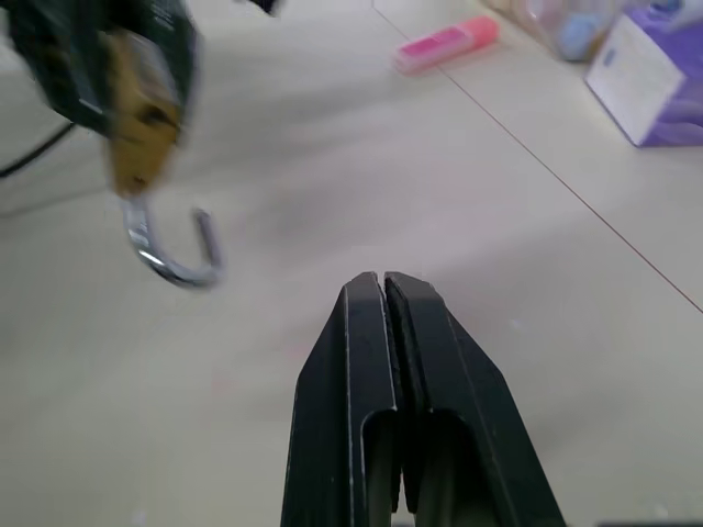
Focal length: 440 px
Can you tell how far the spot at [360, 324] is from the camera?
Answer: 0.072 meters
Can you tell how far the spot at [551, 51] is from the camera?
Answer: 0.388 meters
Can you tell how far the spot at [355, 366] is from the camera?
Answer: 0.065 meters
Can you tell how far the spot at [394, 280] is from the camera?
Answer: 0.086 meters
Can you tell how far the spot at [549, 202] is from the camera?
Answer: 0.276 meters
